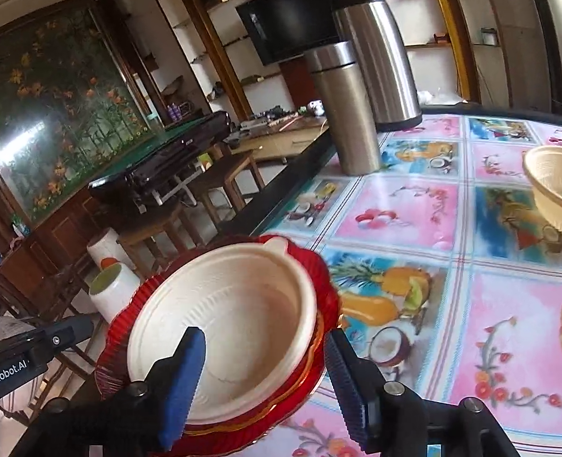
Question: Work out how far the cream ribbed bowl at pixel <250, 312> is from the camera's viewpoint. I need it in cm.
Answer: 22.5 centimeters

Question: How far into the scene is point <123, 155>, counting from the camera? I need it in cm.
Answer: 270.3 centimeters

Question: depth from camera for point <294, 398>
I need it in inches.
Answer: 5.1 inches

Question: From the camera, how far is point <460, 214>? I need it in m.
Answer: 0.255 meters

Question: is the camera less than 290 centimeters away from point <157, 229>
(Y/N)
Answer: Y

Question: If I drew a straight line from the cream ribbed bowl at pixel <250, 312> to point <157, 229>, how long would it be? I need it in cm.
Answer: 123.1 centimeters

